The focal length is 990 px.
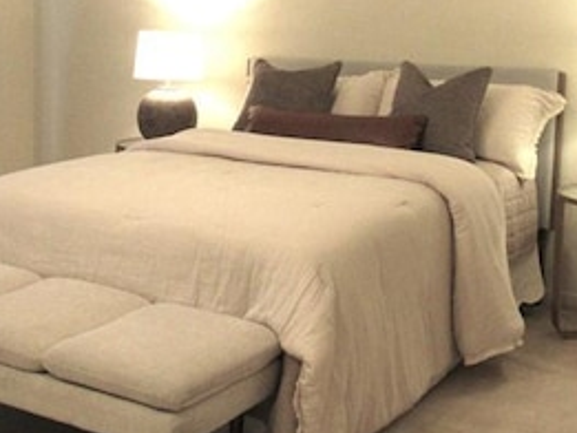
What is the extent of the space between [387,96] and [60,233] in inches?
70.2

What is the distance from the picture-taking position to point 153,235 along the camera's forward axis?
302cm

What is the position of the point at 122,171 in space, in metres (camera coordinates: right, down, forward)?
(-0.62, -0.17, 3.66)

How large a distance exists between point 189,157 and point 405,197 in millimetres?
1050

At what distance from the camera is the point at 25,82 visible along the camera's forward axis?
6031 millimetres

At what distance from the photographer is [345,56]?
15.9 ft

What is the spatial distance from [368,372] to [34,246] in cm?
116

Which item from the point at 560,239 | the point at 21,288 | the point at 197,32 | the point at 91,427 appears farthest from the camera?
the point at 197,32

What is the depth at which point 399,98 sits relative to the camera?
4237mm

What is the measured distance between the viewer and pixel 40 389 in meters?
2.62

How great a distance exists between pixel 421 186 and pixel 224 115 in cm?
208

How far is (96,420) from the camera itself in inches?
99.4

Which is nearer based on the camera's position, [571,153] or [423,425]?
[423,425]

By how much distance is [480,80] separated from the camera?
13.4 ft

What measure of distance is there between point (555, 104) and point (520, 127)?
0.74ft

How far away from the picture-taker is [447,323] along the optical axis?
339 centimetres

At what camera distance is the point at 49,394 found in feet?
8.55

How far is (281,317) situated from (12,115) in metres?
3.74

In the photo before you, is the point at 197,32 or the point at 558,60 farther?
the point at 197,32

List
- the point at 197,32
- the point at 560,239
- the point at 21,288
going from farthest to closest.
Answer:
the point at 197,32
the point at 560,239
the point at 21,288

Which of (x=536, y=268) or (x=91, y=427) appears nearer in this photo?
(x=91, y=427)

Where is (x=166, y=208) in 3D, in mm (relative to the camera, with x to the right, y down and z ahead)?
(-386, -27, 3139)

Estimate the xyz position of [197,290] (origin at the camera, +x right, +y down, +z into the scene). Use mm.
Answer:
(-267, 213, 2925)
